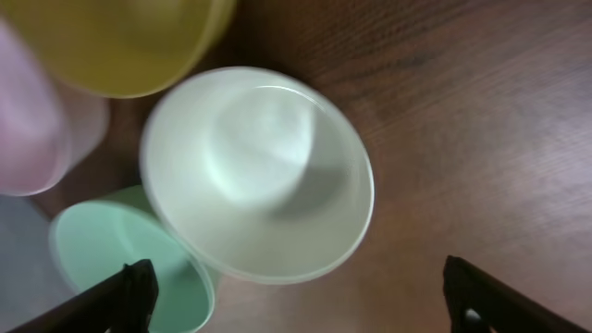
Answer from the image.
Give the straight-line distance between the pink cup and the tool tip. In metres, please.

0.248 m

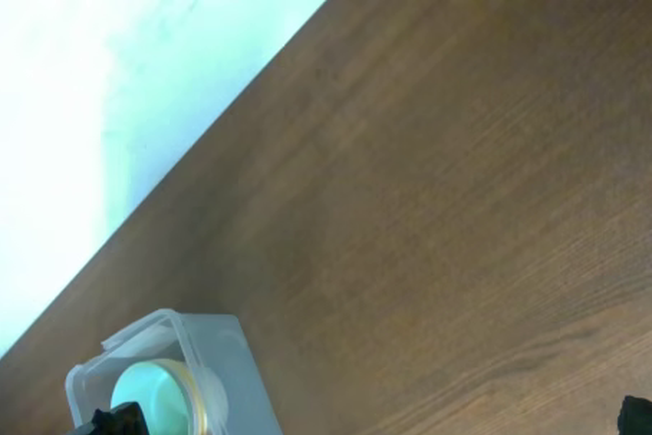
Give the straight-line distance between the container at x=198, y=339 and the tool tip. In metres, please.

0.396 m

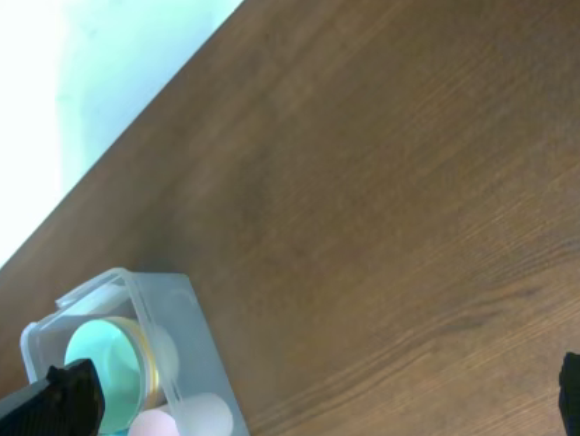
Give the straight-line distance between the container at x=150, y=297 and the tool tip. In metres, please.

0.396 m

